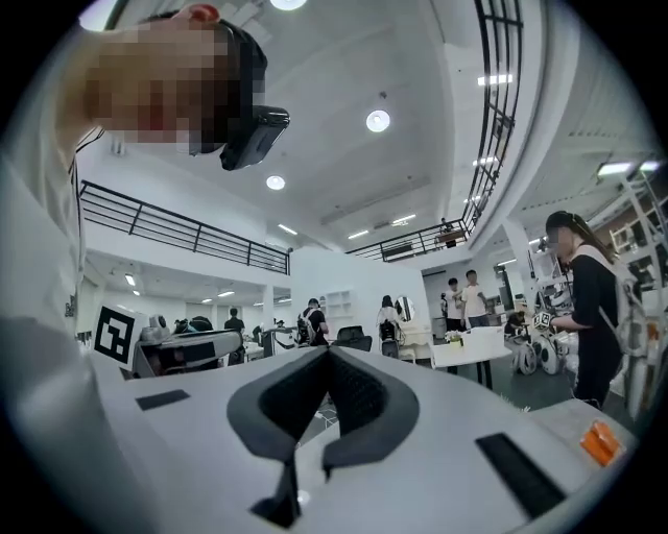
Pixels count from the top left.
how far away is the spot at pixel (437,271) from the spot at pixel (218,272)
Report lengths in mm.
~6741 millimeters
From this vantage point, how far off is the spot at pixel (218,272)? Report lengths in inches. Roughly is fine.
~128 inches
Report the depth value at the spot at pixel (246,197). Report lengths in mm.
~5017 millimeters
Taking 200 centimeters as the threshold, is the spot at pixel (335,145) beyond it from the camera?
Yes
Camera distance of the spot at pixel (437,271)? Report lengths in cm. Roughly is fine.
~505 centimeters
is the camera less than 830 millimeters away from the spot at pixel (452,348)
No
